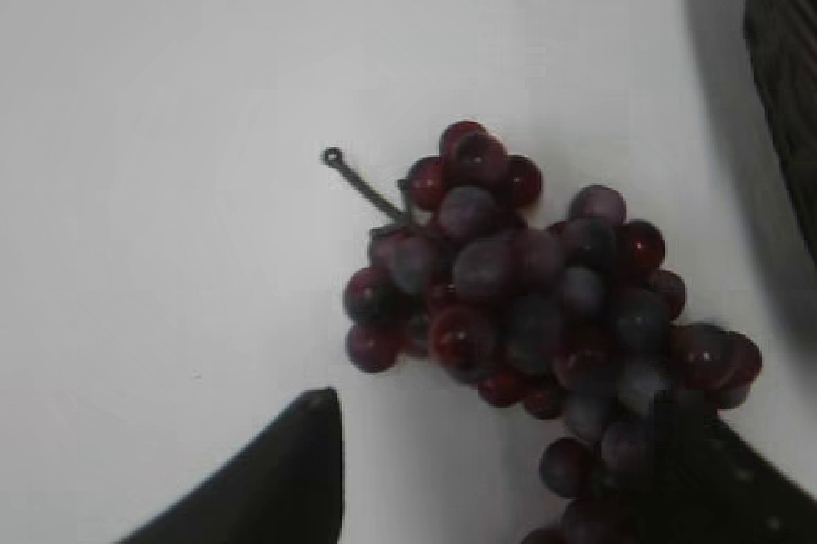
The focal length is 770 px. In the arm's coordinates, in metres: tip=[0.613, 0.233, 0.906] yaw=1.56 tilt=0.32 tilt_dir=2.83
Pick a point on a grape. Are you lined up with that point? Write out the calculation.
Grape: pixel (372, 347)
Where the gripper would land: (463, 356)
Error right in the picture ≈ -0.024 m
Error up in the picture ≈ -0.002 m
Picture right, in the arm's axes = (cos(yaw), sin(yaw)) = (cos(1.56), sin(1.56)) = (0.011, 1.000)
Picture up, in the arm's axes = (-sin(yaw), cos(yaw)) = (-1.000, 0.011)
Move = error right × picture right + error up × picture up = -0.024 × (0.011, 1.000) + (-0.002) × (-1.000, 0.011) = (0.002, -0.024) m
Goal = tip + move = (0.613, 0.233) + (0.002, -0.024) = (0.615, 0.209) m
Distance to move = √(0.002² + (-0.024)²) = 0.024 m
Lined up (within 0.02 m)? 0.024 ≥ 0.02, so no
